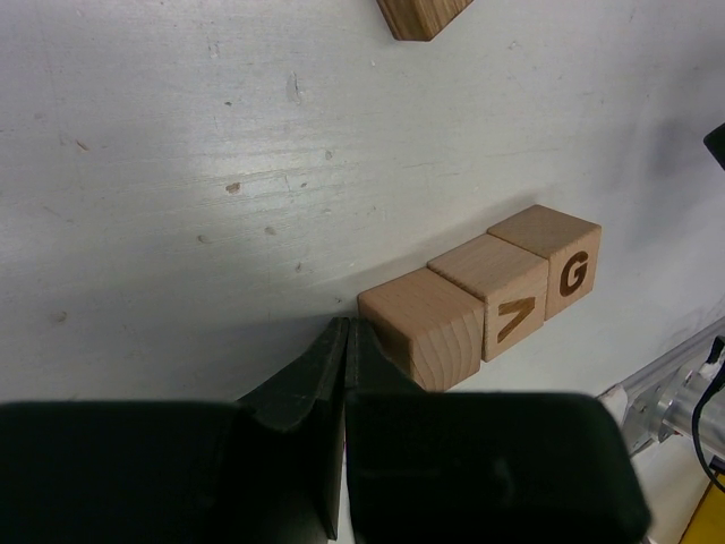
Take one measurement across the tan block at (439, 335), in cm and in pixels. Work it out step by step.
Physical size: about 4.0 cm
Endpoints: (400, 277), (468, 377)
Size in the image = sqrt((468 - 400)^2 + (377 - 277)^2) = 121 px
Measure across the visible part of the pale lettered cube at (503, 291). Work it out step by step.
Physical size: about 3.9 cm
Endpoints: (473, 241), (529, 333)
Size in the image = sqrt((529 - 473)^2 + (333 - 241)^2) = 108 px
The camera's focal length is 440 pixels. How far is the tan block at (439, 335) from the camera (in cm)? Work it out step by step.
Depth = focal length * physical size / size in the image = 440 * 4.0 / 121 = 14.5 cm
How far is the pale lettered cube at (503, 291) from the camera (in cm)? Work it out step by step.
Depth = focal length * physical size / size in the image = 440 * 3.9 / 108 = 15.9 cm
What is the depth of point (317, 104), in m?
0.115
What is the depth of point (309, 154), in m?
0.119
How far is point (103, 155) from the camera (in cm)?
9.5
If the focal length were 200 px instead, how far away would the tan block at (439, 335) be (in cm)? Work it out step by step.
Depth = focal length * physical size / size in the image = 200 * 4.0 / 121 = 6.6 cm
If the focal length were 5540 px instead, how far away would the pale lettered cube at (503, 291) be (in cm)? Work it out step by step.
Depth = focal length * physical size / size in the image = 5540 * 3.9 / 108 = 200.1 cm
